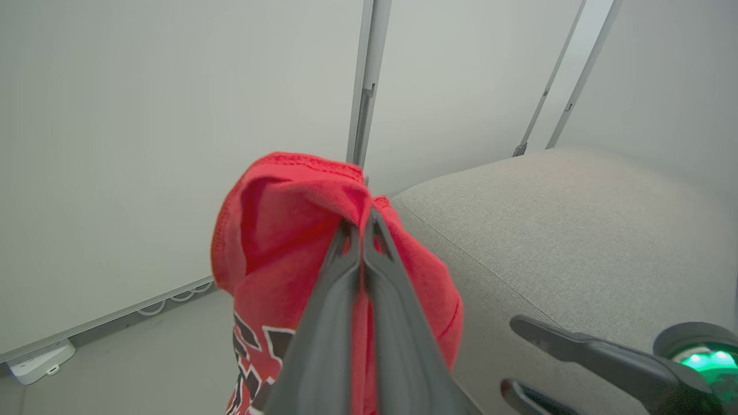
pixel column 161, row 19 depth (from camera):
39 centimeters
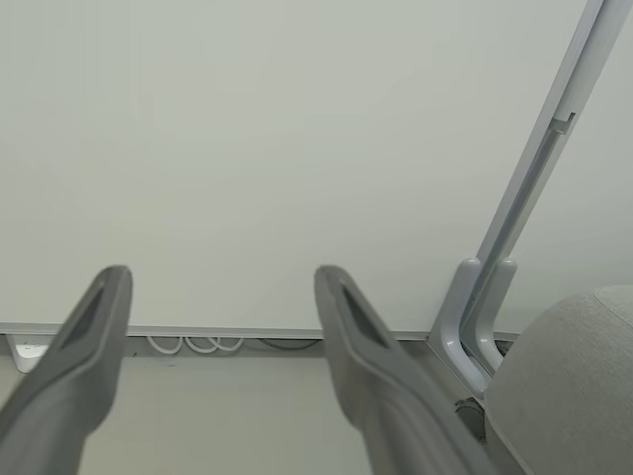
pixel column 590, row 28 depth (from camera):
76 centimeters
